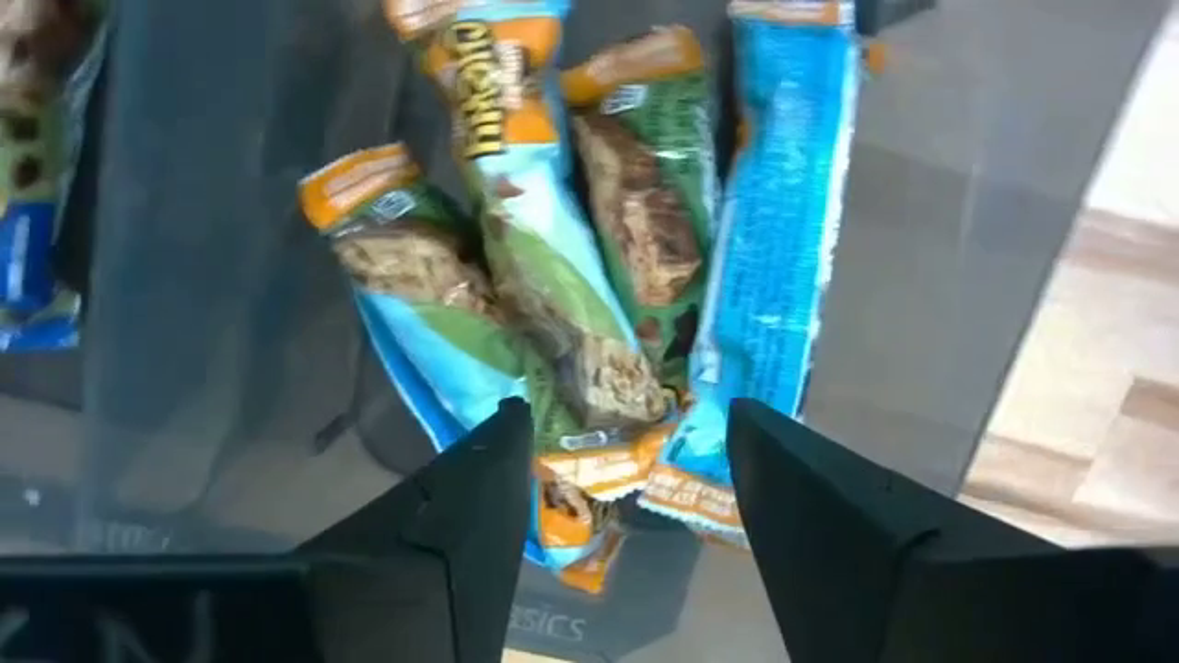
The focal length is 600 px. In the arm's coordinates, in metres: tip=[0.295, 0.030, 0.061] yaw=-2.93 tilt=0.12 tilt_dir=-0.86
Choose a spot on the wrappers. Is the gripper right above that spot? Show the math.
Wrappers: at (555, 314)
Going straight down, the gripper lands at: (639, 367)
Gap right in the image ≈ -0.020 m
Gap up in the image ≈ 0.012 m
Image right, in the arm's axes = (cos(yaw), sin(yaw)) = (cos(-2.93), sin(-2.93)) = (-0.978, -0.210)
Image up, in the arm's axes = (-sin(yaw), cos(yaw)) = (0.210, -0.978)
Move = gap right · image right + gap up · image up = -0.020 · (-0.978, -0.210) + 0.012 · (0.210, -0.978) = (0.022, -0.008) m
Target = tip + move = (0.295, 0.030) + (0.022, -0.008) = (0.317, 0.022) m
Distance to move = √(0.022² + (-0.008)²) = 0.023 m
Lined up (within 0.02 m)? 0.023 ≥ 0.02, so no
